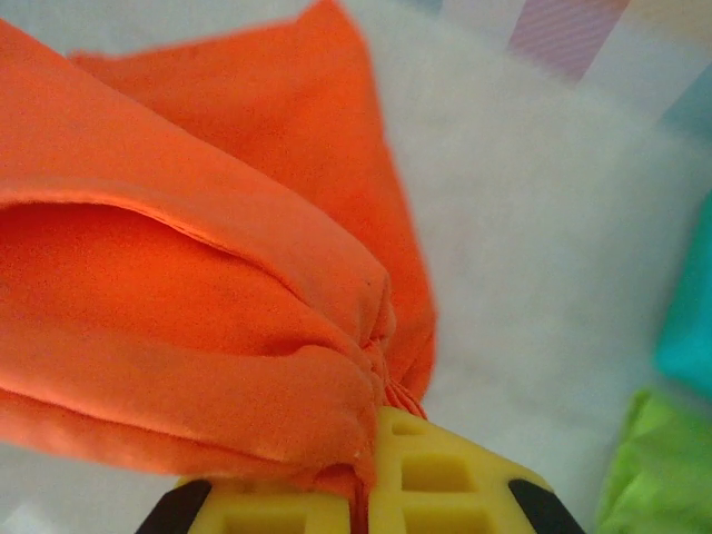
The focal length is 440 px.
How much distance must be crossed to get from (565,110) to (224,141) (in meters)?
0.347

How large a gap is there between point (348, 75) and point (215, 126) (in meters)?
0.147

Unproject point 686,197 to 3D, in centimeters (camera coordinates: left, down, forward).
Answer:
(-31.8, -6.7, 40.9)

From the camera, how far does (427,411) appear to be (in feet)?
1.081

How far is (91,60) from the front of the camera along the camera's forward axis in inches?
18.04

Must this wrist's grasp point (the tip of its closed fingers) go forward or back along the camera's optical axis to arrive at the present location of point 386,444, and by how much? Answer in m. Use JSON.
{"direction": "back", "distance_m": 0.019}

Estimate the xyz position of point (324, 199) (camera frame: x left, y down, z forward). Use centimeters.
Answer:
(2.3, -6.0, 38.4)

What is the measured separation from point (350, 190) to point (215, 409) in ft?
1.120

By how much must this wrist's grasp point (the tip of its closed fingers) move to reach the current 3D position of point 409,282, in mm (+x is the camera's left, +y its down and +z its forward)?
(-47, -24, 267)

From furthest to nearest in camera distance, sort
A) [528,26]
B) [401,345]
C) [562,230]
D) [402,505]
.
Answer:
[528,26] → [562,230] → [401,345] → [402,505]

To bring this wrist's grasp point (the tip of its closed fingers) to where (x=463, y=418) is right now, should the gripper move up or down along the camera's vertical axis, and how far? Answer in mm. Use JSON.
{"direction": "down", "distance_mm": 78}

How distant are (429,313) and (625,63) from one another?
32.3 centimetres

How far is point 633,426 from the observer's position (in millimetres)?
319

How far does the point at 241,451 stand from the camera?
62mm

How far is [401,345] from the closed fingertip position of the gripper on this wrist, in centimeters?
25.1

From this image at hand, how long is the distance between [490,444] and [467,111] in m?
0.318

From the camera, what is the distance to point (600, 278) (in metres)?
0.375

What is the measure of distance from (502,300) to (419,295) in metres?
0.071

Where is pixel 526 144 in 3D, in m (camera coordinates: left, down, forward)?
(-0.175, -0.124, 0.432)

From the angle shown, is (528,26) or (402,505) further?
(528,26)

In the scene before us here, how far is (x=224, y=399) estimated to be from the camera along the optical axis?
0.061m

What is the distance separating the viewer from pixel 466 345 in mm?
350

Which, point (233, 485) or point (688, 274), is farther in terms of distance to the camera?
point (688, 274)

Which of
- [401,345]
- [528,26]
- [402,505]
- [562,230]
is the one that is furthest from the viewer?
[528,26]

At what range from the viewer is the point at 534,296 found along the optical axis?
368mm

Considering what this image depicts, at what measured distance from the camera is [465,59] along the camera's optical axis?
477 mm
